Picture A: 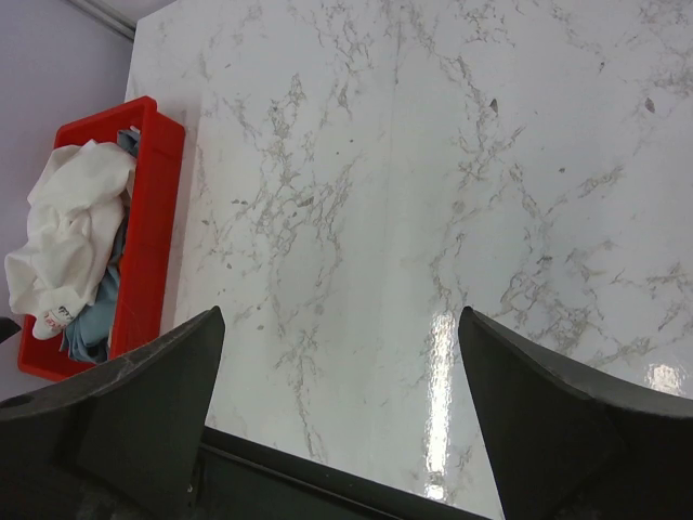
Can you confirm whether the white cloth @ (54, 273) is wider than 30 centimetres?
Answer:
no
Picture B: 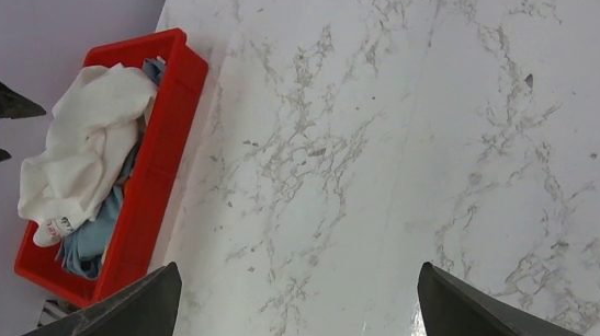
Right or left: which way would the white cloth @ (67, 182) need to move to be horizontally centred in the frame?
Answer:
right
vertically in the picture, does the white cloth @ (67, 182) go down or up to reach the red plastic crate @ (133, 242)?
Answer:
down
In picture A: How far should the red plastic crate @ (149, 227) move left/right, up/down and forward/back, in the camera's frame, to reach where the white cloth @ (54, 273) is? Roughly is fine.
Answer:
left by 11 centimetres, down by 7 centimetres, back by 5 centimetres
